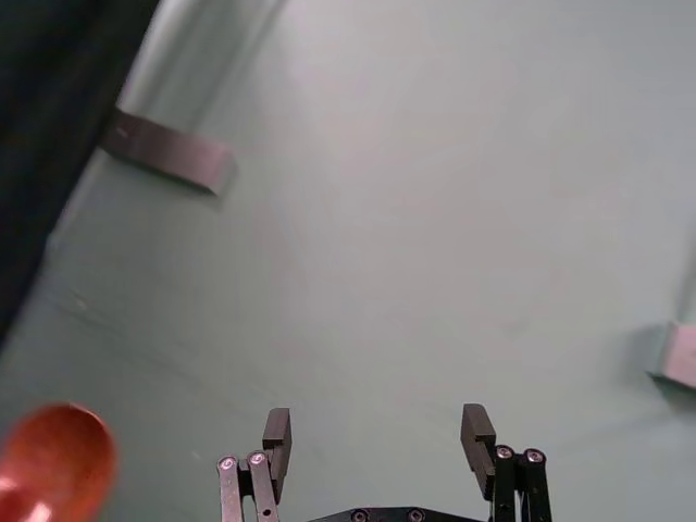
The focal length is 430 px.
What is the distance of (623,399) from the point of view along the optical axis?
677 millimetres

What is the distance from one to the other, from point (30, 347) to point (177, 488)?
39.0 centimetres

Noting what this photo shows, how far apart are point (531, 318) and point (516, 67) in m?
0.470

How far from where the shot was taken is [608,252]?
72.3 cm

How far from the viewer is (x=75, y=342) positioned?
0.791 m

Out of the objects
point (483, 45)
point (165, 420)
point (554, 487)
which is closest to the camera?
point (554, 487)

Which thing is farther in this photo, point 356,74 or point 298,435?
point 356,74

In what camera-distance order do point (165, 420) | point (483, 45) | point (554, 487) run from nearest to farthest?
point (554, 487) → point (165, 420) → point (483, 45)

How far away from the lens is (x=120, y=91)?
0.865 meters

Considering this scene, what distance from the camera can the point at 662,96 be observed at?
0.768m

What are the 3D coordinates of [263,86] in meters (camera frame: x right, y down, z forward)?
(-0.169, -0.355, 0.861)

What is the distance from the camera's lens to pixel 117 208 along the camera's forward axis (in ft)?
2.764

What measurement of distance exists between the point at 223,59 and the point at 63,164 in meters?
0.378

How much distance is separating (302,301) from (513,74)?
57.9cm

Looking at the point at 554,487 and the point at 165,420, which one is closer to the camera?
the point at 554,487

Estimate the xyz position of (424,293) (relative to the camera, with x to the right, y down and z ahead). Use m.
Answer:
(0.133, 0.053, 0.739)

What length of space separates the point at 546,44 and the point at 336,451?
0.834 m

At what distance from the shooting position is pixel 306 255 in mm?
776

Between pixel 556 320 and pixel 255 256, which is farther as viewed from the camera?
pixel 255 256

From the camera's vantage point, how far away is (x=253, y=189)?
816 mm

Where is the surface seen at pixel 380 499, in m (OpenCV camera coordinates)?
(0.052, 0.379, 0.678)

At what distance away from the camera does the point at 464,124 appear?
792 millimetres

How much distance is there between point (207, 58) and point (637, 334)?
965 millimetres
